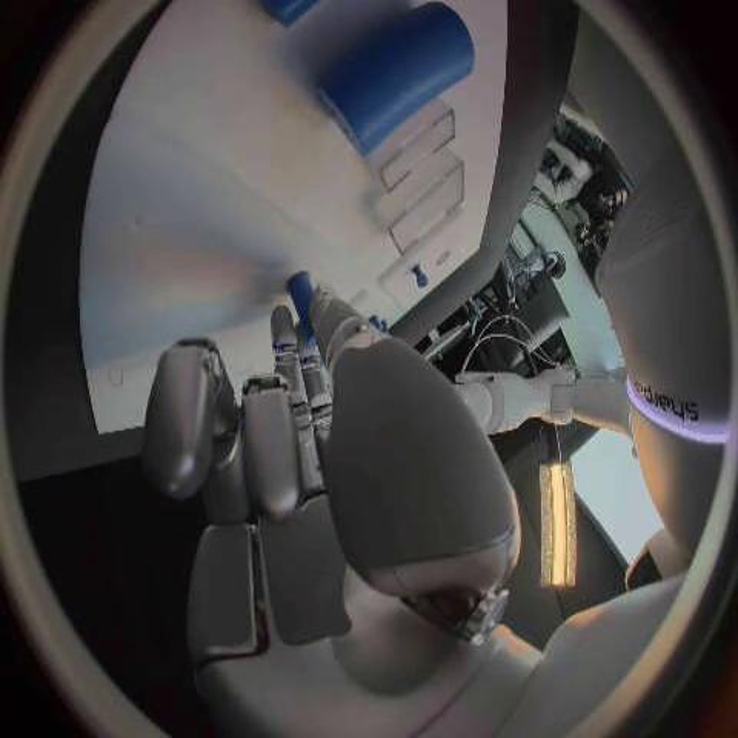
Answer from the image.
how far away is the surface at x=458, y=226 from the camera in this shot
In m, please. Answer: 0.205 m
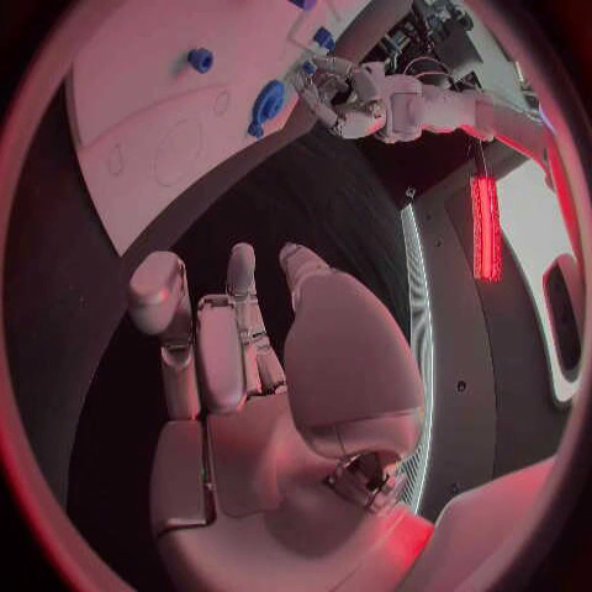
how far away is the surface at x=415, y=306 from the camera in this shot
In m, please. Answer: 1.804 m
